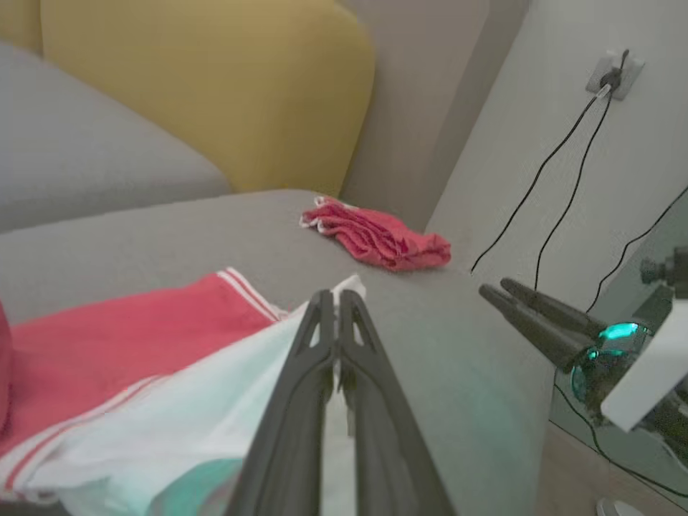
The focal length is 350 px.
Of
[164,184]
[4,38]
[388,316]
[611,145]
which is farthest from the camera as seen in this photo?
[4,38]

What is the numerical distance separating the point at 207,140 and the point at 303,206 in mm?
356

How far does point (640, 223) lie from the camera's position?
0.86m

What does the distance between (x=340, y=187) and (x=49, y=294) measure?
75.5cm

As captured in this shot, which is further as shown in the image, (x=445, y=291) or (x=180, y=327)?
(x=445, y=291)

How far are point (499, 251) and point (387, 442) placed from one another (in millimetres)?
1098

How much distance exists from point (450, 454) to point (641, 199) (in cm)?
92.2

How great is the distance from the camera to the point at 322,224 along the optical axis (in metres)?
0.47

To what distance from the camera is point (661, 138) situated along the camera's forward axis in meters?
0.81

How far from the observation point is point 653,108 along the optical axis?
0.80m

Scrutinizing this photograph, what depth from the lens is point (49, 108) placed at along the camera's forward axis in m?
0.59

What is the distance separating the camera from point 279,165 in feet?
2.36

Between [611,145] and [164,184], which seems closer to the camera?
[164,184]

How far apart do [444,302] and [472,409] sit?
15.6 cm

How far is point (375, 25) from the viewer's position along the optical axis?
2.645ft

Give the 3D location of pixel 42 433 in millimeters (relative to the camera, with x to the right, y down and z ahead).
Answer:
(-130, 76, 139)

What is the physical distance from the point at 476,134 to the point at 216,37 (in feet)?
2.33

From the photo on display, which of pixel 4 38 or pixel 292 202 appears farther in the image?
pixel 4 38

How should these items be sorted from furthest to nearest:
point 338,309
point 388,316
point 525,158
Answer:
point 525,158
point 388,316
point 338,309

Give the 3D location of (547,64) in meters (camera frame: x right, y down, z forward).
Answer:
(0.508, -0.484, 0.887)

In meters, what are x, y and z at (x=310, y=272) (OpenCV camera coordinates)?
(-0.036, 0.016, 0.379)

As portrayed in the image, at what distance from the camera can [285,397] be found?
0.07m

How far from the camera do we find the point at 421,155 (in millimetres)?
841
